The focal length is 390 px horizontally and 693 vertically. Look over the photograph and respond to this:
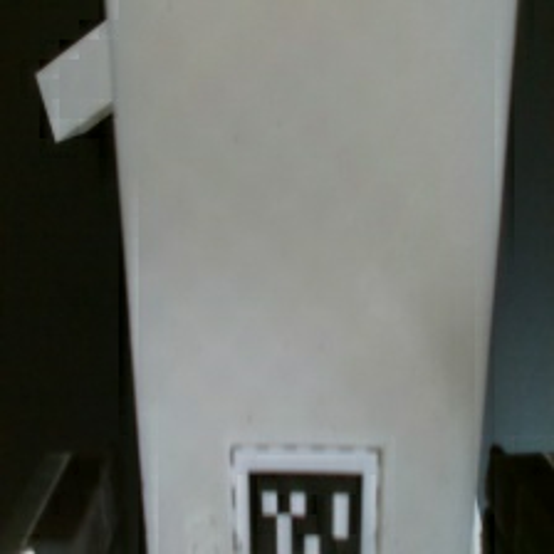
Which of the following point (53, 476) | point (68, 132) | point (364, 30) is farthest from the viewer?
point (68, 132)

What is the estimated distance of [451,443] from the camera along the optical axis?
0.205 ft

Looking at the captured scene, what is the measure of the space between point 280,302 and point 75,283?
221 mm

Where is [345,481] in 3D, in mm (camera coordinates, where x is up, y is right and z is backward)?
(-20, 11, -65)

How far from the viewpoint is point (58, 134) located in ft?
0.644

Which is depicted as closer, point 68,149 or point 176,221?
point 176,221

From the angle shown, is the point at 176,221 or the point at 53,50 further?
the point at 53,50

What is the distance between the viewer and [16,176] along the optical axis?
0.233m

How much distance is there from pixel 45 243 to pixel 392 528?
0.785 feet

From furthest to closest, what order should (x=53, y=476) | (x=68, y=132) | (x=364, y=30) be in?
1. (x=68, y=132)
2. (x=53, y=476)
3. (x=364, y=30)

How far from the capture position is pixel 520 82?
21.0 cm

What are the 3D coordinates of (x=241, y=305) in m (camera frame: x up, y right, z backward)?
(-0.003, -0.006, -0.061)

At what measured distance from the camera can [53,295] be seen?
24.4cm

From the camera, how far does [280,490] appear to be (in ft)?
0.218

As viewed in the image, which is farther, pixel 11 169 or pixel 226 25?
pixel 11 169

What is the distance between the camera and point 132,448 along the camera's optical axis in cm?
26.0

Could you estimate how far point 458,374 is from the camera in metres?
0.061

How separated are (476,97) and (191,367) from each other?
4.8 cm

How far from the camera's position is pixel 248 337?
62 mm

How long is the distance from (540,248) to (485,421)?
0.066 metres

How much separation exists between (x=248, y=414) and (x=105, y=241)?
201 mm

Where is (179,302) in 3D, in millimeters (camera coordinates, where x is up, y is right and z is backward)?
(-3, -16, -62)
